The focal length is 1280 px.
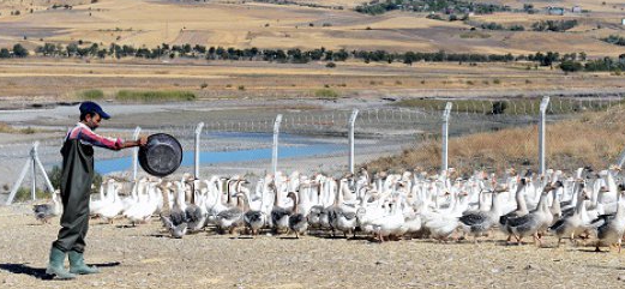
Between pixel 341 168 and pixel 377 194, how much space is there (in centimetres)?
1449

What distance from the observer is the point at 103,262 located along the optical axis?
16.6 m

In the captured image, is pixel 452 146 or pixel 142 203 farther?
pixel 452 146

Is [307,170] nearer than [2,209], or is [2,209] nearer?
[2,209]

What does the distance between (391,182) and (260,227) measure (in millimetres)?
3338

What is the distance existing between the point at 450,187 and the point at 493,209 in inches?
117

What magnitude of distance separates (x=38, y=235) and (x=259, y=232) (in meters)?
3.56

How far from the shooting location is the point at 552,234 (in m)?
18.0

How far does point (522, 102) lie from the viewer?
66177 mm

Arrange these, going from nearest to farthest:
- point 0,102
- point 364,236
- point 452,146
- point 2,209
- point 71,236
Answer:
point 71,236 < point 364,236 < point 2,209 < point 452,146 < point 0,102

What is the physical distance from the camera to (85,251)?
58.5 feet

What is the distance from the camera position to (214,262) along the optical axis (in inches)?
643

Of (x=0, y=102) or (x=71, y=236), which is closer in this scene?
(x=71, y=236)

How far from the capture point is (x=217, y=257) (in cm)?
1685

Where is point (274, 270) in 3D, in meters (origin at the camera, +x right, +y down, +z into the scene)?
(-0.46, 1.50, 15.28)

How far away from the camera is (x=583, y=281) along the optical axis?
13.7 meters

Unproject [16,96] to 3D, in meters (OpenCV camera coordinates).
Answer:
(-17.03, -2.76, 73.87)

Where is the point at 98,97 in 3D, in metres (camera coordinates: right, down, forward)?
(-12.30, -2.70, 73.98)

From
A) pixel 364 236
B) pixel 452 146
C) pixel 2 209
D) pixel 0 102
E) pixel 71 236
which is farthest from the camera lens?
pixel 0 102

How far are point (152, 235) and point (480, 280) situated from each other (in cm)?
750

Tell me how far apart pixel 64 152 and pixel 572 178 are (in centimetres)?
1061

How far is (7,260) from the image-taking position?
16.9 metres

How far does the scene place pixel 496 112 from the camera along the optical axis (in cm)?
6014
